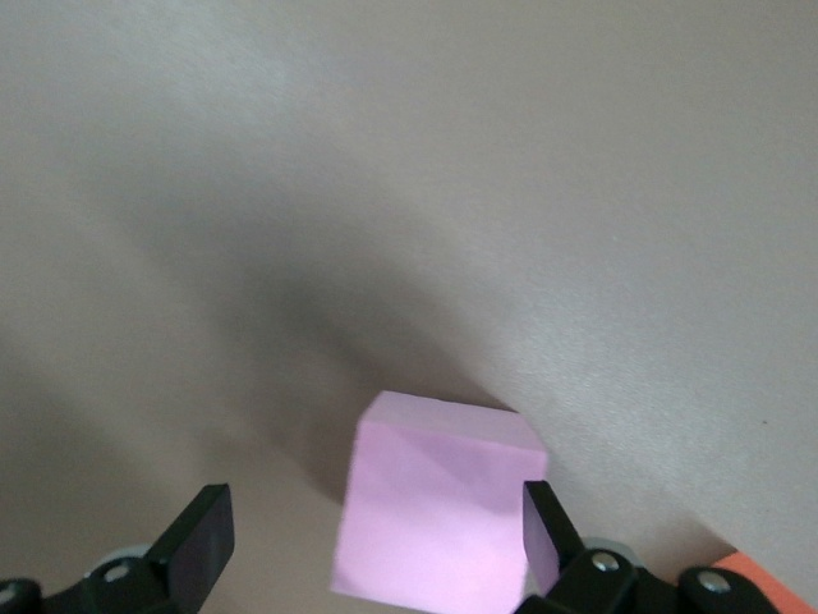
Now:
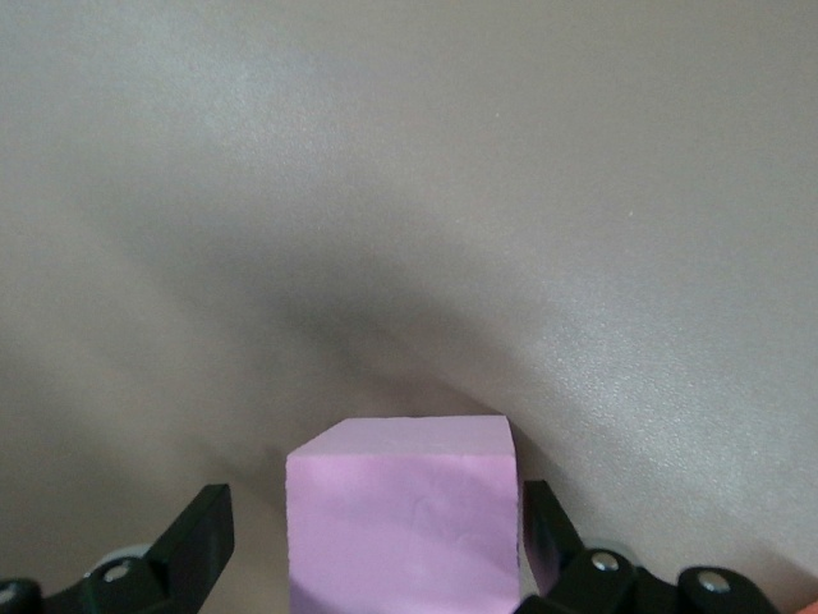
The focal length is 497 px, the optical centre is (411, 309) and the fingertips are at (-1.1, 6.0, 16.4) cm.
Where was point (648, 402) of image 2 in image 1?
[612, 396]
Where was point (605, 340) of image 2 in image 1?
[582, 343]
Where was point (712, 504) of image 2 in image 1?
[653, 481]
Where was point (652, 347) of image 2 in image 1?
[620, 351]
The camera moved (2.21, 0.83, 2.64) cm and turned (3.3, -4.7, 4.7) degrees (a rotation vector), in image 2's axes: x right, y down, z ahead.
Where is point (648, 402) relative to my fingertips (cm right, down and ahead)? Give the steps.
Same point in image 1: (612, 396)
Lens distortion: small
With the camera's turn undone = (612, 396) rotated by (-3.3, 4.7, -4.7) degrees = (672, 410)
Disparity in x = 672 − 648 = 24 px
Pixels from centre = 672 − 411 = 261 px
Depth = (focal length × move right − pixels from centre × move ahead) ÷ disparity = (497 × 2.21 − 261 × 2.64) ÷ 24 = (1098.37 − 689.04) ÷ 24 = 409.33 ÷ 24 = 17.1 cm
Right of the camera = (x − centre x) × depth ÷ focal length = (648 − 411) × 17.1 ÷ 497 = 8.2 cm
Down from the camera = (y − centre y) × depth ÷ focal length = (402 − 309) × 17.1 ÷ 497 = 3.2 cm
Offset = (right, down, depth) − fingertips = (8.2, 3.2, 17.1) − (-1.1, 6.0, 16.4) = (9.3, -2.8, 0.7) cm
Between the fingers? no
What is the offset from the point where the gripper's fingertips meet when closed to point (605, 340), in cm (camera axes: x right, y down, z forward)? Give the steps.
Same point in image 1: (582, 343)
Lens distortion: small
With the camera's turn undone = (582, 343) rotated by (-3.3, 4.7, -4.7) degrees = (634, 357)
Disparity in x = 634 − 605 = 29 px
Pixels from centre = 634 − 411 = 223 px
Depth = (focal length × move right − pixels from centre × move ahead) ÷ disparity = (497 × 2.21 − 223 × 2.64) ÷ 29 = (1098.37 − 588.72) ÷ 29 = 509.65 ÷ 29 = 17.6 cm
Right of the camera = (x − centre x) × depth ÷ focal length = (605 − 411) × 17.6 ÷ 497 = 6.9 cm
Down from the camera = (y − centre y) × depth ÷ focal length = (340 − 309) × 17.6 ÷ 497 = 1.1 cm
Offset = (right, down, depth) − fingertips = (6.9, 1.1, 17.6) − (-1.1, 6.0, 16.4) = (8.0, -4.9, 1.2) cm
Between the fingers? no
